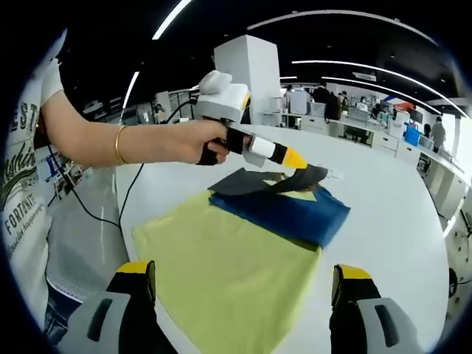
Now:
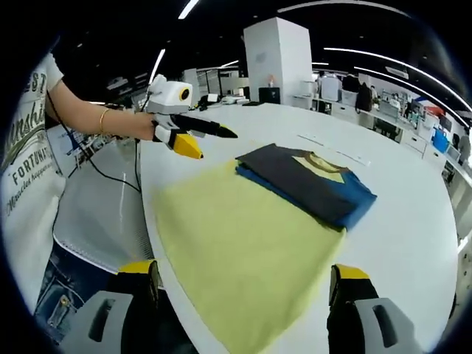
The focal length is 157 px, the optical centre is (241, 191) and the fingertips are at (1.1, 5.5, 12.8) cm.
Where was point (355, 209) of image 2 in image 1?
[329, 226]
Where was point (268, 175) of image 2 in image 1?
[240, 203]
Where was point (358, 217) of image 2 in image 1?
[332, 233]
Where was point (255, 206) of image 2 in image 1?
[230, 236]
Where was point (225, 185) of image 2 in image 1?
[199, 217]
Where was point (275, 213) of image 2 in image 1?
[250, 241]
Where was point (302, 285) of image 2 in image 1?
[284, 305]
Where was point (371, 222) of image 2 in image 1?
[346, 235]
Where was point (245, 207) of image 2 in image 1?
[221, 238]
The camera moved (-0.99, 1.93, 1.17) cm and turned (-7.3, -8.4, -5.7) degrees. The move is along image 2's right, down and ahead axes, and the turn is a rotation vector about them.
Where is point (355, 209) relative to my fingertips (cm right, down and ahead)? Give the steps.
Match in image 1: (329, 226)
Lens distortion: too large to triangulate
Depth by eye ≈ 23.3 cm
Right of the camera ≈ 21.1 cm
Down from the camera ≈ 3.4 cm
Offset = (right, down, depth) - fingertips = (21.1, 3.4, 23.3) - (1.1, 5.5, 12.8) = (20.0, -2.1, 10.5) cm
If I closed now, would that point be between the fingertips? no
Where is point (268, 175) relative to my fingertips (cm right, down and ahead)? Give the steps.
Match in image 1: (240, 203)
Lens distortion: small
With the camera's turn undone = (240, 203) rotated by (7.3, 8.4, 5.7) degrees = (263, 184)
Shift in y = 184 - 175 = 9 px, too small to triangulate
Depth by eye ≈ 34.7 cm
Right of the camera = (x - centre x) * depth / focal length = (268 - 241) * 34.7 / 157 = 6.0 cm
Down from the camera = (y - centre y) * depth / focal length = (175 - 191) * 34.7 / 157 = -3.5 cm
Offset = (right, down, depth) - fingertips = (6.0, -3.5, 34.7) - (1.1, 5.5, 12.8) = (4.9, -9.0, 21.9) cm
If I closed now, would that point be between the fingertips? no
